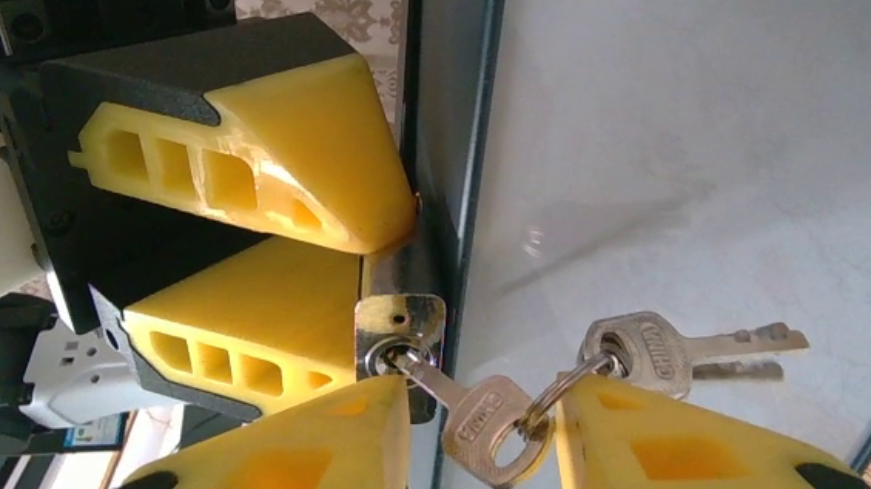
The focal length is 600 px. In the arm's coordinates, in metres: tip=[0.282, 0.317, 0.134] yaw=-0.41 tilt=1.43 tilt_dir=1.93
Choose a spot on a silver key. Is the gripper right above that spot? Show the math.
Silver key: pixel (486, 411)
Going straight down, the gripper lands at: (501, 399)
Error right in the picture ≈ 0.003 m
Error up in the picture ≈ -0.002 m
Picture right, in the arm's axes = (cos(yaw), sin(yaw)) = (cos(-0.41), sin(-0.41)) = (0.917, -0.399)
Picture up, in the arm's axes = (-sin(yaw), cos(yaw)) = (0.399, 0.917)
Move = error right × picture right + error up × picture up = 0.003 × (0.917, -0.399) + (-0.002) × (0.399, 0.917) = (0.002, -0.003) m
Goal = tip + move = (0.282, 0.317) + (0.002, -0.003) = (0.284, 0.314) m
Length of the move = √(0.002² + (-0.003)²) = 0.004 m
Lined up (within 0.02 m)? 0.004 < 0.02, so yes
